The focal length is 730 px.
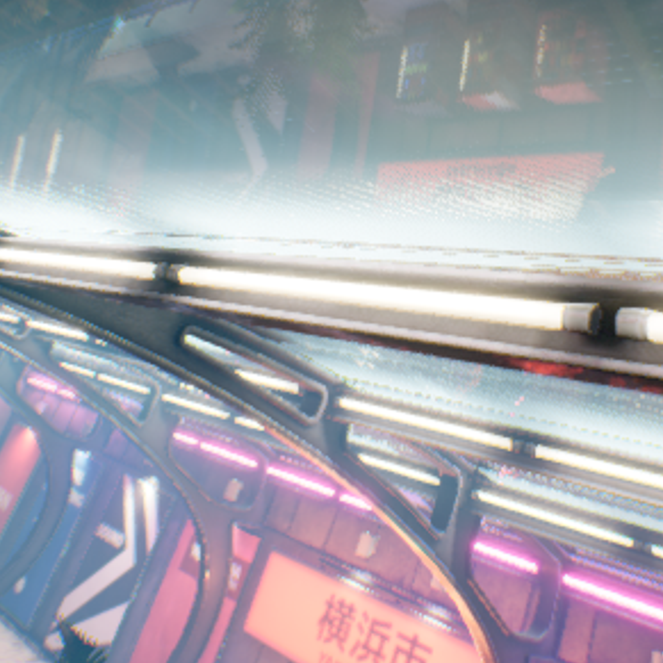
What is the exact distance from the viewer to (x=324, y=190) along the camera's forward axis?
72.7 feet

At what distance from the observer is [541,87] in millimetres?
15283

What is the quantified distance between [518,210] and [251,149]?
8.71 meters

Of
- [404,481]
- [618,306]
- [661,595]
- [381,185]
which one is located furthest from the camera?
[381,185]

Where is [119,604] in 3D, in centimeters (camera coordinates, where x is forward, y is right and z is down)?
(1989, -489, 634)

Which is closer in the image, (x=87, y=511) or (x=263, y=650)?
(x=263, y=650)

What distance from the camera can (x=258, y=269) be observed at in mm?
3336

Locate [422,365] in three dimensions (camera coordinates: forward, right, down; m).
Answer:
(43.44, 5.59, 1.75)

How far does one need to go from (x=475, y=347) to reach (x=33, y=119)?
2797 cm

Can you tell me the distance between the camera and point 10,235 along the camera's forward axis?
5467mm

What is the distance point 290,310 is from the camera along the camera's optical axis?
3077mm

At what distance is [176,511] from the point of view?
20.0 m

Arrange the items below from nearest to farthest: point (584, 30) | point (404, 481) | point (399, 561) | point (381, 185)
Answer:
point (404, 481) < point (584, 30) < point (399, 561) < point (381, 185)

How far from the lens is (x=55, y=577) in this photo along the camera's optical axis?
73.5ft

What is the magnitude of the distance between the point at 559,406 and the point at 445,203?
17.5 metres

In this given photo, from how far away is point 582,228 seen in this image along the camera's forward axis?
2014 cm

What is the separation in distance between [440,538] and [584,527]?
1.83 metres

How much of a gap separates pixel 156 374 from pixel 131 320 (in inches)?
337

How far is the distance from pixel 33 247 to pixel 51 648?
18.8m

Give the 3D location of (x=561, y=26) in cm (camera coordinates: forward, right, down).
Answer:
(1337, 461, -613)

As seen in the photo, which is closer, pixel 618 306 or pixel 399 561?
pixel 618 306

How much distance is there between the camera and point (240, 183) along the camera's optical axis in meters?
24.4

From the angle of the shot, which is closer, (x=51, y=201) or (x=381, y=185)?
(x=381, y=185)
